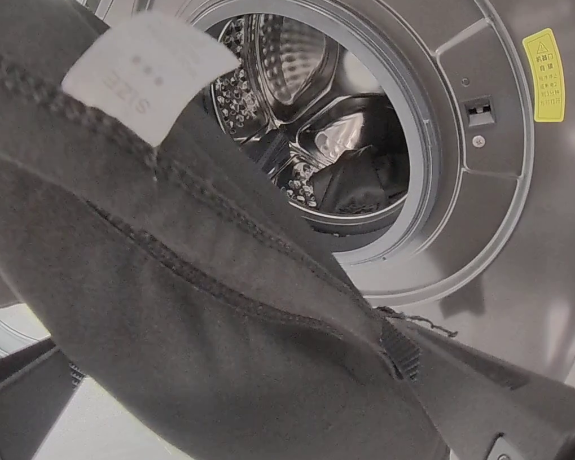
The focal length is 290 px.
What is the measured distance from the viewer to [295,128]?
24.75 inches

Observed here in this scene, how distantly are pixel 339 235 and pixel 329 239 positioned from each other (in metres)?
0.014

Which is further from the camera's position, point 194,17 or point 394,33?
point 194,17

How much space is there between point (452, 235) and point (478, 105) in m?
0.119

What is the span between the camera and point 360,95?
1.602ft

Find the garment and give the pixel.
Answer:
(154, 251)

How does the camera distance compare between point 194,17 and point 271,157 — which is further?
point 271,157

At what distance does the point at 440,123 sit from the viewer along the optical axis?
188 mm

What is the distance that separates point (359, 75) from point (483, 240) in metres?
0.359

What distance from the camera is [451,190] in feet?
0.720

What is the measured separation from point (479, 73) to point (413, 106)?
0.164 feet

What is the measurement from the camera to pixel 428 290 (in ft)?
0.996

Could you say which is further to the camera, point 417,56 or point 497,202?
point 497,202

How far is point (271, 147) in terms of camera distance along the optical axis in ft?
1.955

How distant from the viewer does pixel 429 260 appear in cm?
28.1

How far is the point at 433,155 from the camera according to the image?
0.674ft

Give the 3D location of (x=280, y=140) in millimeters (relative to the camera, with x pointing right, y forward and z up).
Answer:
(-13, 618, 194)

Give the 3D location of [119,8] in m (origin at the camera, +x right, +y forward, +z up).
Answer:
(-0.194, 0.245, 0.257)
